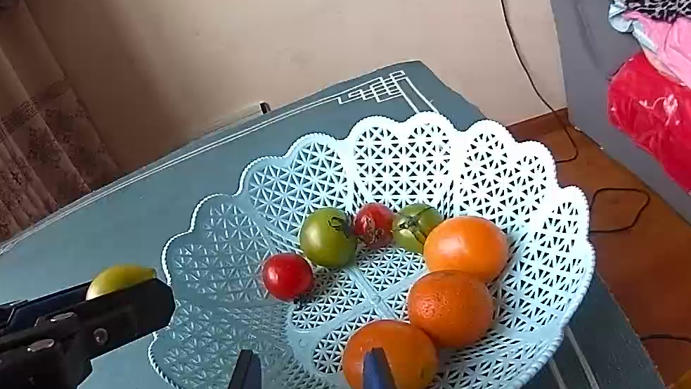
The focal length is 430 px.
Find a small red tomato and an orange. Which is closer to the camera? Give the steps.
Small red tomato: at (286, 274), depth: about 23.7 cm
Orange: at (474, 246), depth: about 19.2 cm
Comparison: 19.2 < 23.7
Closer: orange
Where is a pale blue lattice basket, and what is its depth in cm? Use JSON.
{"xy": [477, 169], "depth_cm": 23.4}
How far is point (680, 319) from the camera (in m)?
0.755
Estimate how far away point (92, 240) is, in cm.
45.0
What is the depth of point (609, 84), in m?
1.069
